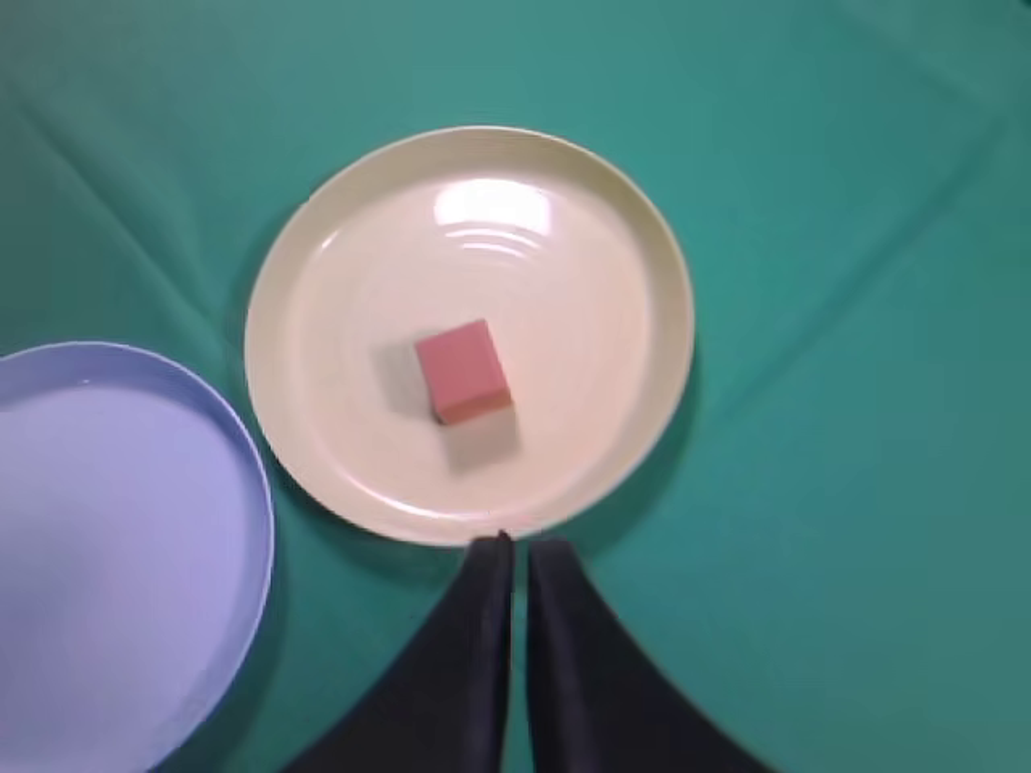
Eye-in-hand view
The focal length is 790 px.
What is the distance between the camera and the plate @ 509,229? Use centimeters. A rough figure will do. 38 cm or so.
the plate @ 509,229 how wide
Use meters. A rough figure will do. I'd estimate 0.20 m.
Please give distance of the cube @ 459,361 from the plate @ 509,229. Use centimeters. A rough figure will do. They're about 9 cm apart.
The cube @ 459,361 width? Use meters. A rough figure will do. Best guess: 0.03 m.
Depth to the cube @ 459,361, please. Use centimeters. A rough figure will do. Estimated at 33 cm.
